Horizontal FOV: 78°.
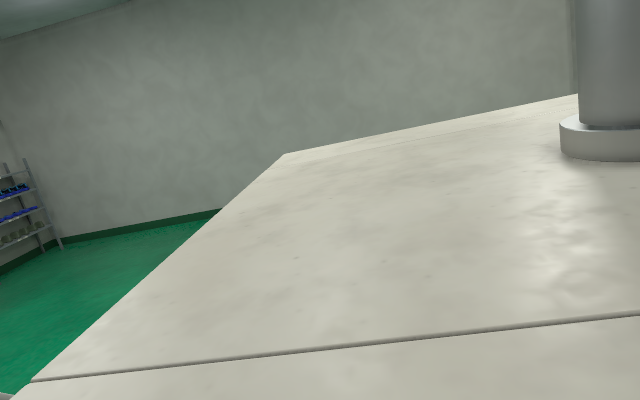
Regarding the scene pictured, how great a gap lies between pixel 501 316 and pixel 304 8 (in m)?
5.172

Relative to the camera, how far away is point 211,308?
361mm

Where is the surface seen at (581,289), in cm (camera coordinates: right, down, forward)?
(17.6, 6.0, 26.9)

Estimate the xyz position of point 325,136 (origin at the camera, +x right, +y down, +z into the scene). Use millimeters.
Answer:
(73, -837, 5261)

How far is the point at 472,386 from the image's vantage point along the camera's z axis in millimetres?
211

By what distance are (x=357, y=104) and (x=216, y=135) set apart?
195.2 cm

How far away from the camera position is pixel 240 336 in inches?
12.07

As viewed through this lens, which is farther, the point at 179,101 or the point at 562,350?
the point at 179,101

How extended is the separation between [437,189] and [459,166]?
11.4 cm

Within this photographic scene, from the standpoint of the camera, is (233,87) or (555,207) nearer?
(555,207)

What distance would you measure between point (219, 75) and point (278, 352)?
17.610 ft

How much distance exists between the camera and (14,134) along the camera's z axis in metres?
5.810

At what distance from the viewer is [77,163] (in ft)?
19.107

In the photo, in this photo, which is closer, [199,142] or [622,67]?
[622,67]

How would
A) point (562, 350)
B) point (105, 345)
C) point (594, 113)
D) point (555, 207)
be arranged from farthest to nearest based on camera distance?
point (594, 113), point (555, 207), point (105, 345), point (562, 350)

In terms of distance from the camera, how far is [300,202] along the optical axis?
2.101 ft

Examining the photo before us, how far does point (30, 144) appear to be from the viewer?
582.6 centimetres

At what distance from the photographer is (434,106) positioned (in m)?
4.983

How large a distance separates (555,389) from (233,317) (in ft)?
0.772

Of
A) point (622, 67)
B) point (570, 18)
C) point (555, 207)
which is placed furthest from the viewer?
point (570, 18)

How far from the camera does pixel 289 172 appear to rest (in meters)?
0.909

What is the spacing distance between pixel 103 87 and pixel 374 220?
6003 mm

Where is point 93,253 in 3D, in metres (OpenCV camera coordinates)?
(-3.068, 0.725, 5.404)
